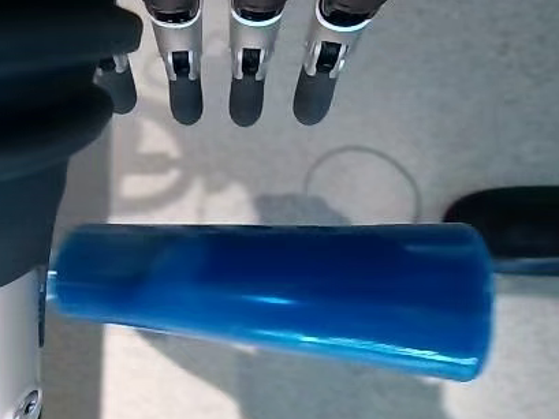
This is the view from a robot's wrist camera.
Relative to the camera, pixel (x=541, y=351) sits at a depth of 419 millimeters.
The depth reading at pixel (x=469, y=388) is 419 millimeters.
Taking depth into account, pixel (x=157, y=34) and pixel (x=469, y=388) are 406 millimeters apart.
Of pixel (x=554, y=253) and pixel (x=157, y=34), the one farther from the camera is pixel (x=554, y=253).
